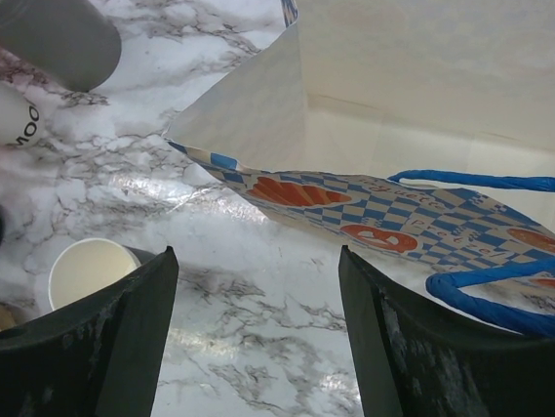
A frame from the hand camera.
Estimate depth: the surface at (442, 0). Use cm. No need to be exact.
23

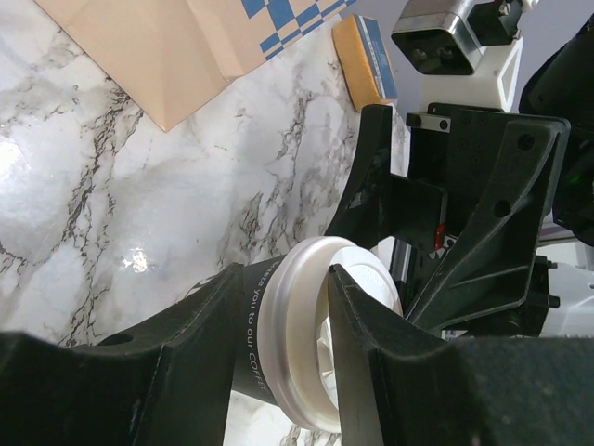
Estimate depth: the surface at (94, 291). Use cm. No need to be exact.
19

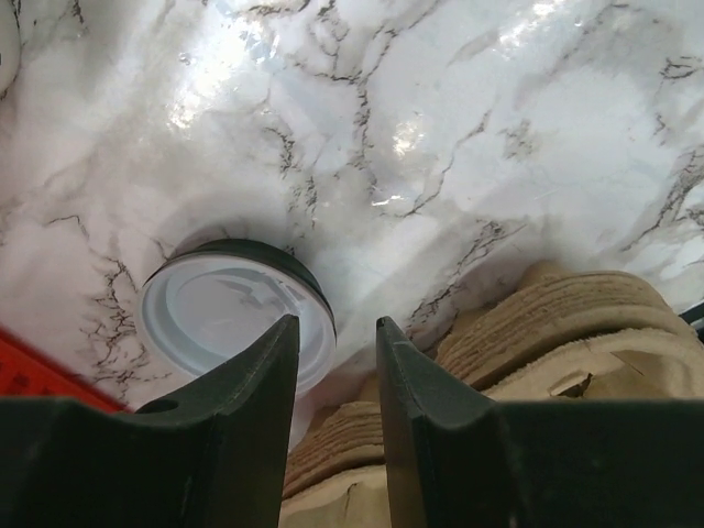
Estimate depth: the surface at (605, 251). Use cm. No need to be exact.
20

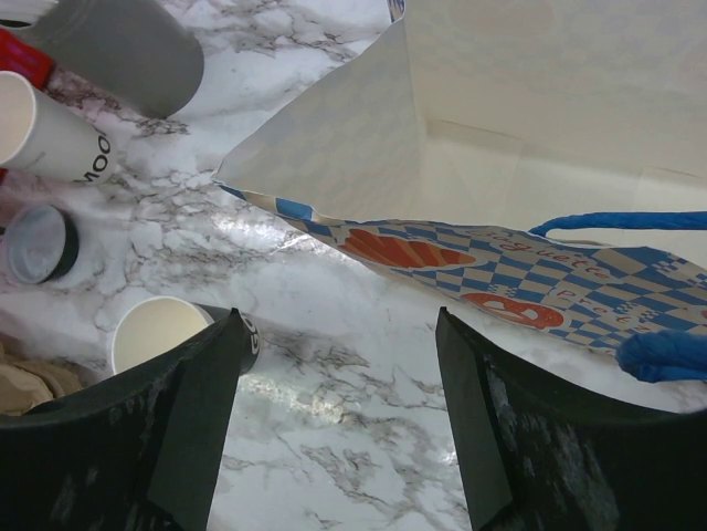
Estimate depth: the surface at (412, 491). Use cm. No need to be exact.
37

